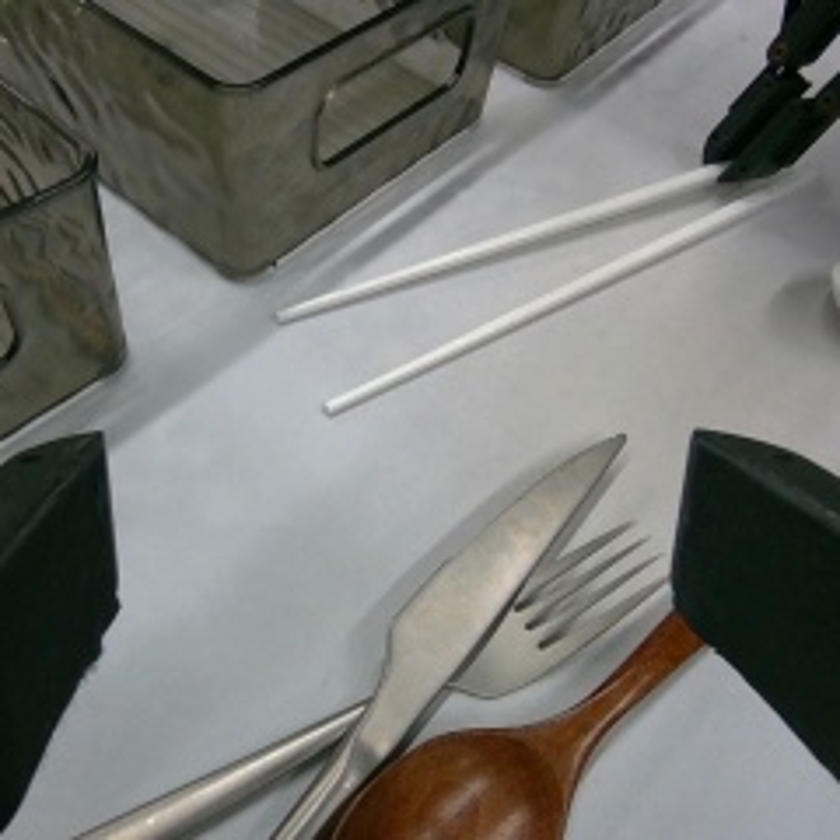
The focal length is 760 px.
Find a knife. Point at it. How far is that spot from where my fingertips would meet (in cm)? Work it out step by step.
Where the fingertips would meet: at (400, 471), depth ≈ 11.4 cm
Knife: at (442, 628), depth ≈ 19.8 cm
Forward = object depth - fingertip depth = 19.8 - 11.4 = 8.4 cm
Right of the fingertips ≈ 1.8 cm
Down from the fingertips ≈ 4.7 cm
Straight-line distance = √(forward² + right² + down²) = √(8.4² + 1.8² + 4.7²) = 9.8 cm
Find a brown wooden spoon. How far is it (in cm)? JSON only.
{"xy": [481, 782], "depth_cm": 17.2}
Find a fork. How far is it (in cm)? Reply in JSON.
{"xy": [561, 617], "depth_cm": 21.0}
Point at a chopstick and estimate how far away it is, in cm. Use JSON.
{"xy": [729, 215], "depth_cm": 30.5}
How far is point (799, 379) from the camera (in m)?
0.264
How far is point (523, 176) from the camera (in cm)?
31.3
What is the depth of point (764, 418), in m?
0.254
